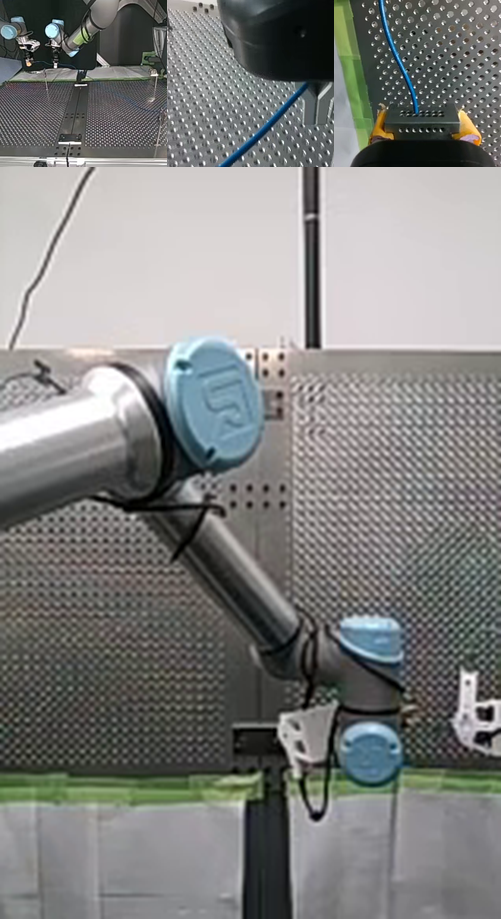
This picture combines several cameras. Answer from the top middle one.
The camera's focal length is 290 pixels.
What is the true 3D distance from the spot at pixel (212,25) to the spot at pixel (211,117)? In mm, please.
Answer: 312
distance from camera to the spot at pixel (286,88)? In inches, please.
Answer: 18.7
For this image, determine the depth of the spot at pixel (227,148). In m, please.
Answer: 0.367
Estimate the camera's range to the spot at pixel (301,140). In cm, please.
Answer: 37.4
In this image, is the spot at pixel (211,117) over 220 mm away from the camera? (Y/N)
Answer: Y
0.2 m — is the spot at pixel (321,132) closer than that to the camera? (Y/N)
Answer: N
